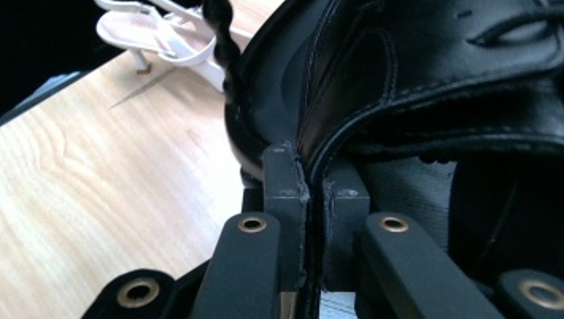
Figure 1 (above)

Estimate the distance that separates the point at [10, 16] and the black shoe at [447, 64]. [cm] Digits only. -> 112.5
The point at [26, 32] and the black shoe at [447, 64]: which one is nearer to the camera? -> black shoe at [447, 64]
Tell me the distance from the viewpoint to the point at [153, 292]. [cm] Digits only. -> 5.9
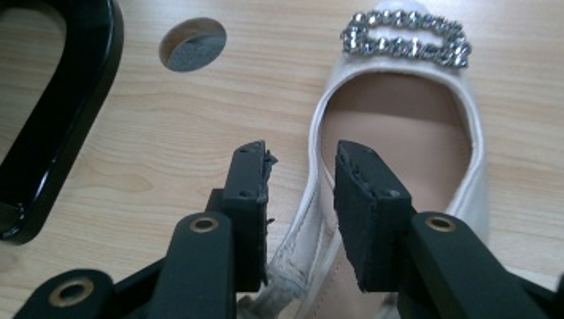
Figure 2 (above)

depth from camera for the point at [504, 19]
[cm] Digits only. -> 20.6
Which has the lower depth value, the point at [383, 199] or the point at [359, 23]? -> point at [383, 199]
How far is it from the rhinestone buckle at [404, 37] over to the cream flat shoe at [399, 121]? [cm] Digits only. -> 4.4
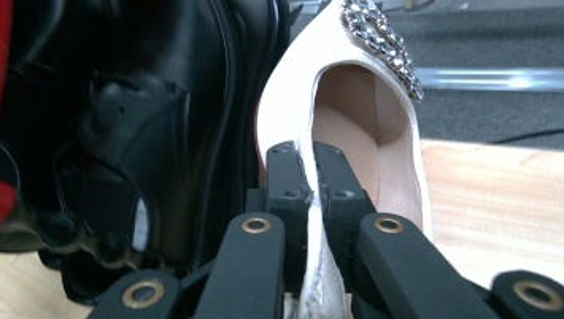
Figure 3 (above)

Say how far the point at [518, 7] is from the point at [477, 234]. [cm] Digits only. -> 132.0
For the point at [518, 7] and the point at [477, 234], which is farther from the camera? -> point at [518, 7]
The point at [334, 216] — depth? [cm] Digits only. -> 8.3
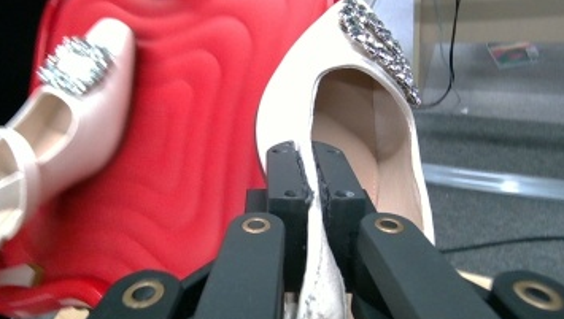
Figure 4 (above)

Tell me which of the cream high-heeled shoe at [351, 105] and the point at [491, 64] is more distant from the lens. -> point at [491, 64]
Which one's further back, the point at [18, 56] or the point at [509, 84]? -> point at [509, 84]
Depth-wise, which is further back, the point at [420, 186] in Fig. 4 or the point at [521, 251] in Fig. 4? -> point at [521, 251] in Fig. 4
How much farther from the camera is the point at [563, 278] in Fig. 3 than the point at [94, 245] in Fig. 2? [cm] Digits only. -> 10.6
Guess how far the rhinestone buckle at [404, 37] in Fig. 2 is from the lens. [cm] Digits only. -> 16.0
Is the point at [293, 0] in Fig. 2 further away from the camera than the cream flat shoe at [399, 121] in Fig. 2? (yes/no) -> yes
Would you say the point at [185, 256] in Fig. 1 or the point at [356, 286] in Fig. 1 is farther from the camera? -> point at [185, 256] in Fig. 1
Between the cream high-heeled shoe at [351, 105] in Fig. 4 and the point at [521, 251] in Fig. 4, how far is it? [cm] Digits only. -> 121.0
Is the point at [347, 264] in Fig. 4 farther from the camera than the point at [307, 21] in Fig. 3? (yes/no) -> no
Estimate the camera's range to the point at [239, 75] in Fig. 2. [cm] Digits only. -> 22.1
